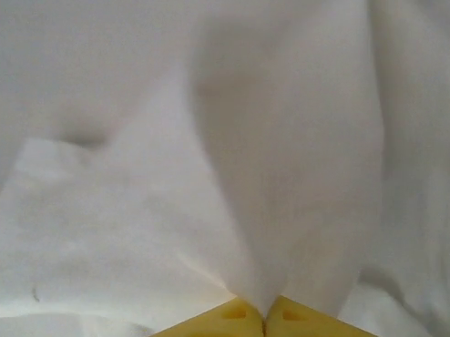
How far ahead of the fingertips is the t-shirt located at column 291, row 196, measured along the gripper's pointing direction? Report lengths in centimetres. -> The approach depth from the fingertips to the t-shirt located at column 291, row 196 is about 6.9 cm.
From the jaws, how far left or right is the t-shirt located at column 291, row 196? Report lengths in centimetres. -> For the fingers to line up with the t-shirt located at column 291, row 196, the hand should shift 1.1 cm right.
